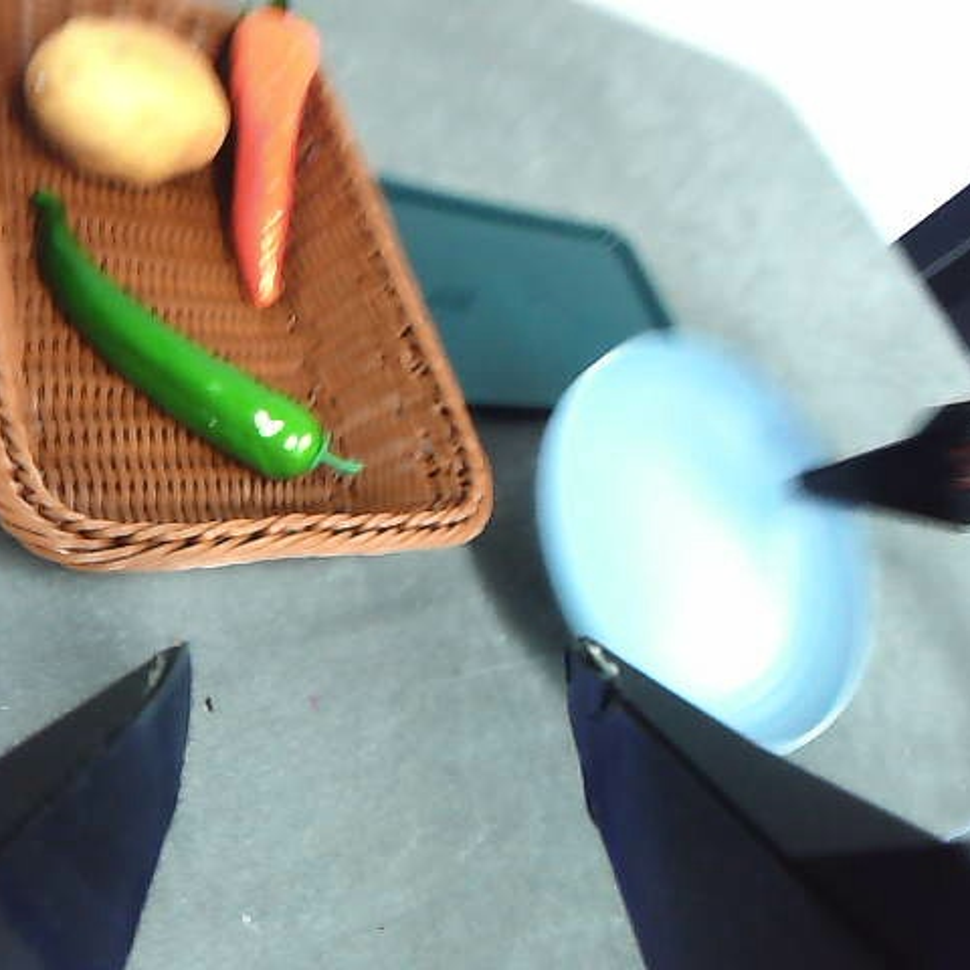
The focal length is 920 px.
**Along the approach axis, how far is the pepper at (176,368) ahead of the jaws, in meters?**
~0.223 meters.

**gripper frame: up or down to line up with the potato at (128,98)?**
Up.

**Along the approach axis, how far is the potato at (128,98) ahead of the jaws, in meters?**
~0.280 meters.

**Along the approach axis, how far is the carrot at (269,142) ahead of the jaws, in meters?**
~0.327 meters.

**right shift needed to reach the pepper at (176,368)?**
No.

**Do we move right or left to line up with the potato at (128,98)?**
Left.

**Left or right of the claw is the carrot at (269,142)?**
Left.

